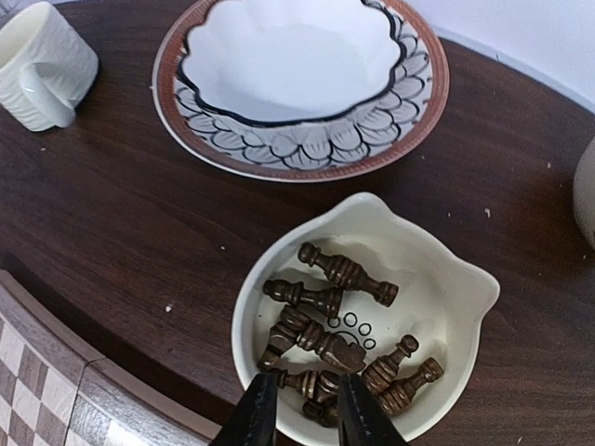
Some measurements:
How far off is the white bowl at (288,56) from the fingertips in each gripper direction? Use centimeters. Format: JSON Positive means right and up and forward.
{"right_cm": -1.2, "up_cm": 11.3, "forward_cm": 17.9}
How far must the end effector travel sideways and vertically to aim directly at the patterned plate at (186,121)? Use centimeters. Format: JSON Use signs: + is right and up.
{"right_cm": -7.6, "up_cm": 7.0}
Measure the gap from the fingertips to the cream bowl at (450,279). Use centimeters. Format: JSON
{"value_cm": 9.8}
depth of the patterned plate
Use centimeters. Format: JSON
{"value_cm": 18.7}
